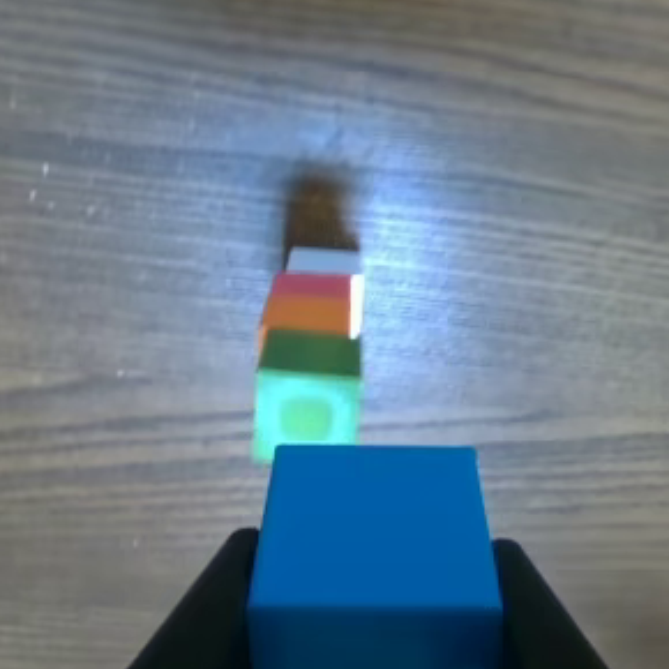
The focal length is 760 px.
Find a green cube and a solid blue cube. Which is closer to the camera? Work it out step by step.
Green cube: pixel (310, 386), depth ≈ 19.2 cm
Solid blue cube: pixel (377, 600), depth ≈ 7.5 cm
Comparison: 7.5 < 19.2
Closer to the camera: solid blue cube
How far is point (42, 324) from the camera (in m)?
0.28
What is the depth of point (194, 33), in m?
0.24
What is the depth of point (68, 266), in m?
0.28
